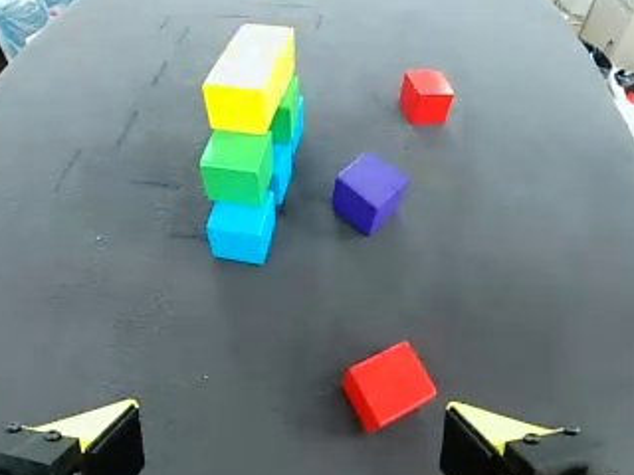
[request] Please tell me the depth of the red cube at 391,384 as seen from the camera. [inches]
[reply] 6.8 inches
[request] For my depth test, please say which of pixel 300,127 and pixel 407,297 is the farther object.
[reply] Pixel 300,127
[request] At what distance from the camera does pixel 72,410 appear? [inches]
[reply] 7.1 inches
